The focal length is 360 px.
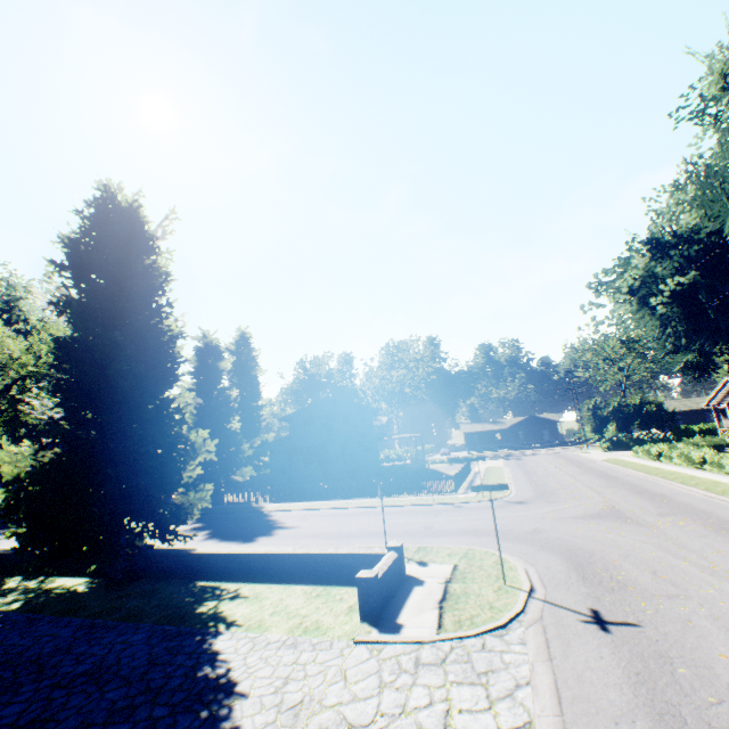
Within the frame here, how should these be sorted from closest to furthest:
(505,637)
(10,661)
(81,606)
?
1. (505,637)
2. (10,661)
3. (81,606)

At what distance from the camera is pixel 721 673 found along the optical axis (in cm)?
560

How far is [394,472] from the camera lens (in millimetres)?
43531

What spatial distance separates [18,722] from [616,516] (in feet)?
61.6

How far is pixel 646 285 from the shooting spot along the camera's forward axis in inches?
822

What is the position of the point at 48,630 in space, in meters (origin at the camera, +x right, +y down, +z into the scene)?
(-8.33, 7.01, 9.61)

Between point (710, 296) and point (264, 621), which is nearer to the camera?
point (264, 621)

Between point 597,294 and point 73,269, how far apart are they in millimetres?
29477

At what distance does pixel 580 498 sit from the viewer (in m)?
19.7

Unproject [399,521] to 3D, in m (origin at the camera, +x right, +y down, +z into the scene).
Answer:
(1.76, 7.96, 18.52)

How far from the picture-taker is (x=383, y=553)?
35.8 feet

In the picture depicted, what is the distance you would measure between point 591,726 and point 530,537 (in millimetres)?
9400

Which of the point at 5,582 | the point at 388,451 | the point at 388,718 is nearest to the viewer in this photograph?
the point at 388,718

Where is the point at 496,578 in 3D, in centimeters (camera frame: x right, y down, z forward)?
(356, 579, 988)

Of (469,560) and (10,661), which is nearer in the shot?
(10,661)

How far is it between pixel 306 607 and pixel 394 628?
2.79 m

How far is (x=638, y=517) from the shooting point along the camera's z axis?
14.8 meters

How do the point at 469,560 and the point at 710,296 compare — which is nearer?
the point at 469,560

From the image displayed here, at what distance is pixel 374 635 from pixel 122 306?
13203mm

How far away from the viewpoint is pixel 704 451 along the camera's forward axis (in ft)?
81.2

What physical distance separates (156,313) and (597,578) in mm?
16353

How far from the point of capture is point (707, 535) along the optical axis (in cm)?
1183

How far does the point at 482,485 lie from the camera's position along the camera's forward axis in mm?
10000
